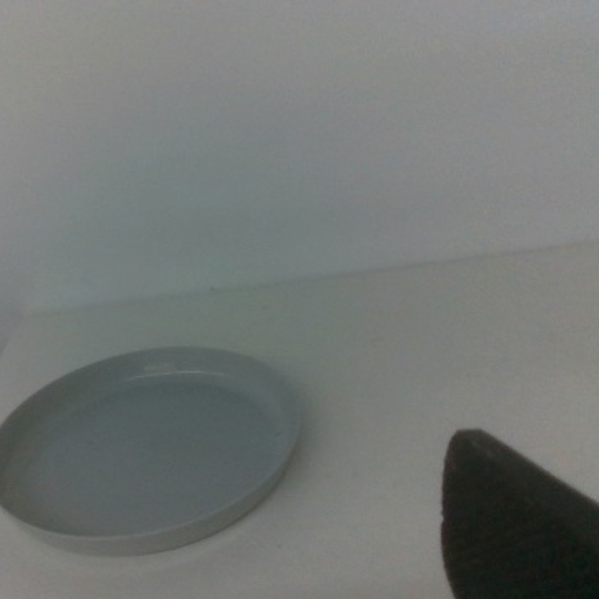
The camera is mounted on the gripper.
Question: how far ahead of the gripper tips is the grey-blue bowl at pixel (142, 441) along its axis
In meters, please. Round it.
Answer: about 0.32 m

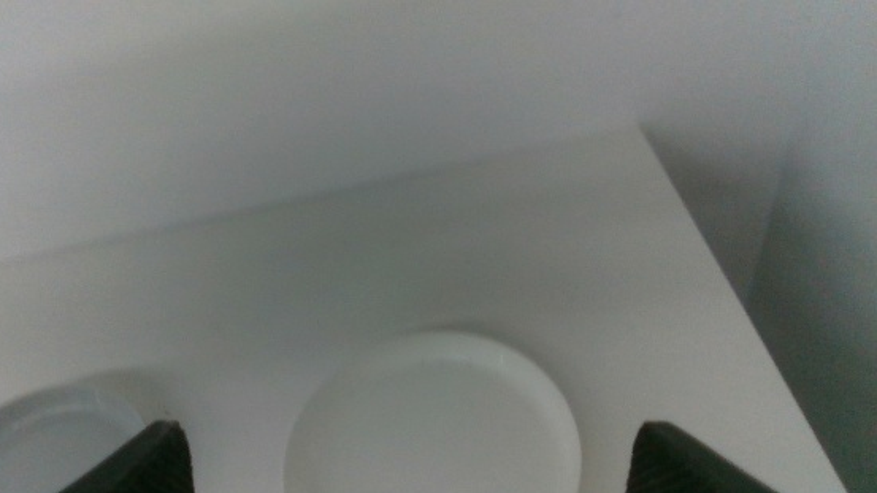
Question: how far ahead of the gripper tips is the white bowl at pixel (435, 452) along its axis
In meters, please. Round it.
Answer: about 0.29 m

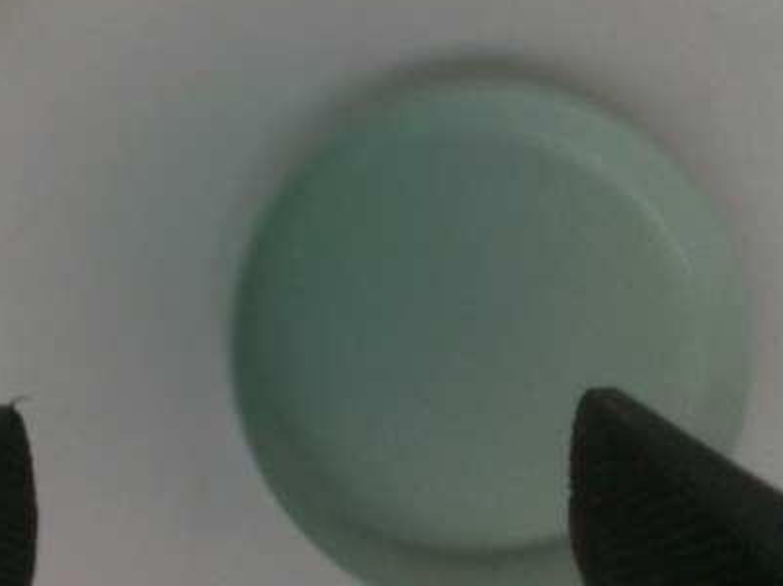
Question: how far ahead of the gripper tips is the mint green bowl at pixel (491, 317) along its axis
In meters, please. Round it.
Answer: about 0.19 m

